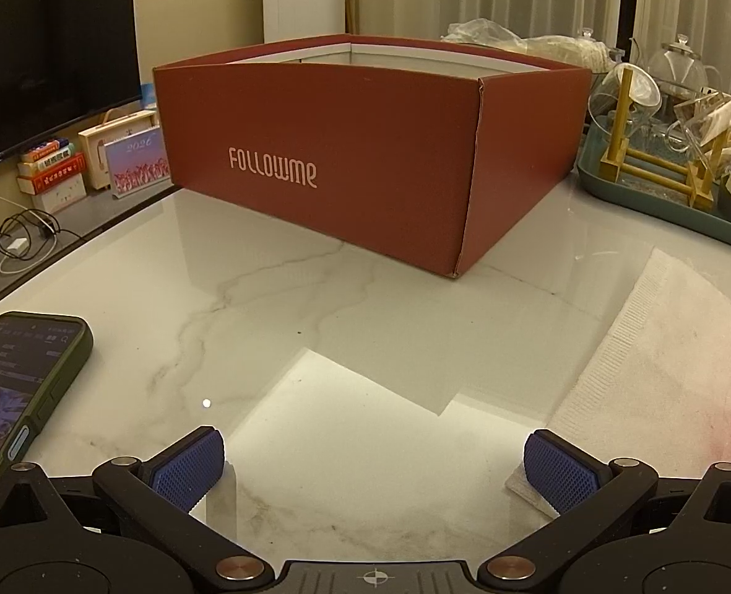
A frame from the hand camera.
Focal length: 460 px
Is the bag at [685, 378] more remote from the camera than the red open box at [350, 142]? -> No
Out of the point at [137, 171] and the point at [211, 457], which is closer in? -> The point at [211, 457]
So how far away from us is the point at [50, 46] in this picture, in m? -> 1.094 m
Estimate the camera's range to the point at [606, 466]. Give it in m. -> 0.098 m
